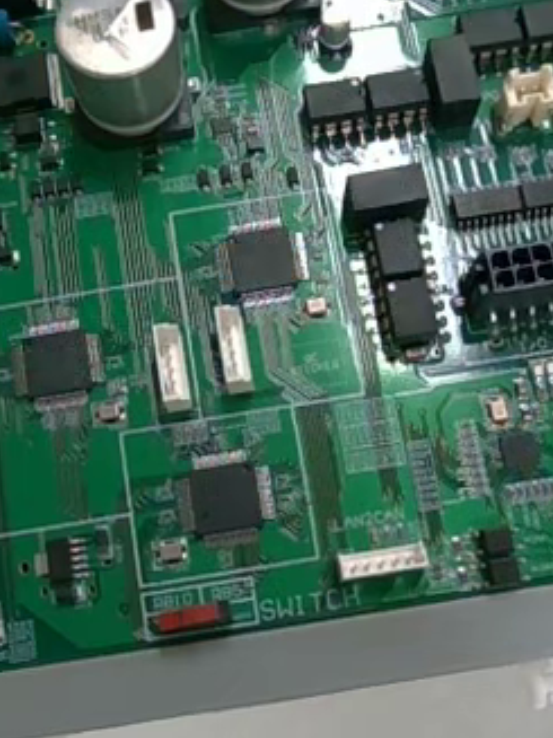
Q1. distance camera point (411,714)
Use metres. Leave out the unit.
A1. 0.266

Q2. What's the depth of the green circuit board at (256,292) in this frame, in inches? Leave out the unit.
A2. 5.4

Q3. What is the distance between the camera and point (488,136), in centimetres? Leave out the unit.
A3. 14.7

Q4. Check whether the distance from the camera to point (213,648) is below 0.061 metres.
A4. No

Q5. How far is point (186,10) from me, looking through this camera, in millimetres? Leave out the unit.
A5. 152

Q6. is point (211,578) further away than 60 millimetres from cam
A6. Yes

